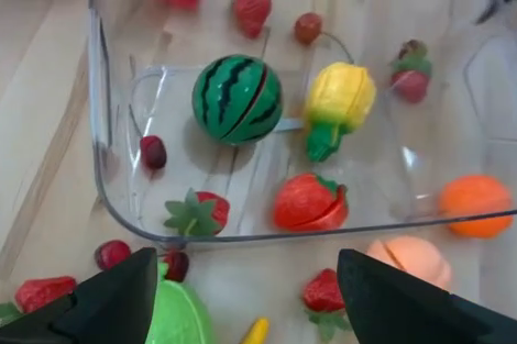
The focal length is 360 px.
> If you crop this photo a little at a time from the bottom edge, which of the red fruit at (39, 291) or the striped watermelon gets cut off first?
the red fruit
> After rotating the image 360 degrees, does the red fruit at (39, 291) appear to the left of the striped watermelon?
yes
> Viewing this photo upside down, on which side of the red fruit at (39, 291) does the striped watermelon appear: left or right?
left
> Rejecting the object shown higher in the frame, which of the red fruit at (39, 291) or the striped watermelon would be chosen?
the red fruit
